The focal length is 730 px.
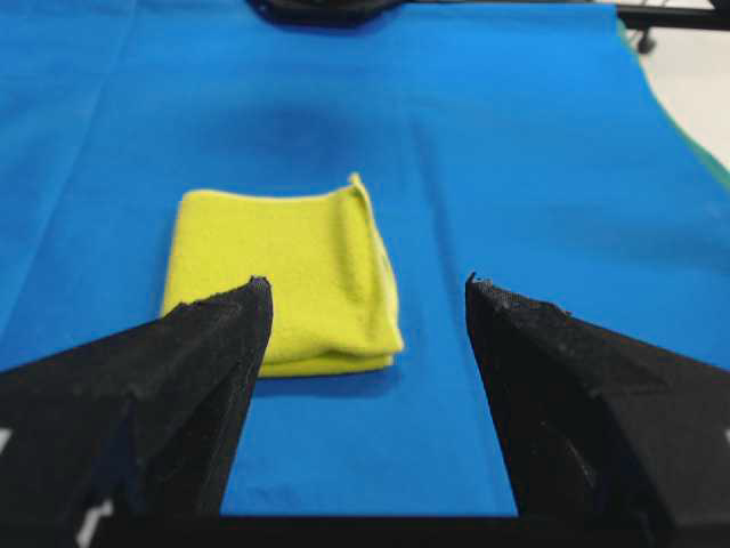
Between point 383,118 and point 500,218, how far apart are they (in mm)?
152

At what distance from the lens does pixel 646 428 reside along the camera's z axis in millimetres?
88

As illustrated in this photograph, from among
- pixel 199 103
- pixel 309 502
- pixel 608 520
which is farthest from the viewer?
pixel 199 103

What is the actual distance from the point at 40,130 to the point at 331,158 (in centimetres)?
23.9

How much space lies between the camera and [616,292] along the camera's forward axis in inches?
19.31

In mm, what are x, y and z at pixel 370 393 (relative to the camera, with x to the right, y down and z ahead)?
(11, 72, 422)

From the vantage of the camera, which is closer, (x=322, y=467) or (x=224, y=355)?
(x=224, y=355)

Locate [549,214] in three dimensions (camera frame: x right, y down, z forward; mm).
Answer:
(148, -42, 546)

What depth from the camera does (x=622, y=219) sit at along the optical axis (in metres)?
0.545

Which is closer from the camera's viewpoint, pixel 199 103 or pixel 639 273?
pixel 639 273

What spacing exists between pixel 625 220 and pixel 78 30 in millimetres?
544

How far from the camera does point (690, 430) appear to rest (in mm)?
88

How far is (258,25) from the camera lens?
0.734 meters

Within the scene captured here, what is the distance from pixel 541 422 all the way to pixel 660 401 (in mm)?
42

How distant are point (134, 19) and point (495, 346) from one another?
695 millimetres

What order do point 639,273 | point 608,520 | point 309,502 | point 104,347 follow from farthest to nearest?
1. point 639,273
2. point 309,502
3. point 104,347
4. point 608,520

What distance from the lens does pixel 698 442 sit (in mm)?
88

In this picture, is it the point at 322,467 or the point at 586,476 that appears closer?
the point at 586,476

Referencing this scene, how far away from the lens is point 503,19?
75.9cm

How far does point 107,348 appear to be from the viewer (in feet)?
0.385

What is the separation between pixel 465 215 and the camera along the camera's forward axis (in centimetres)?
54.1

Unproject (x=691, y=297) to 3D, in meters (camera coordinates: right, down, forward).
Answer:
(0.230, 0.019, 0.490)

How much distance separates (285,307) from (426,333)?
0.295ft
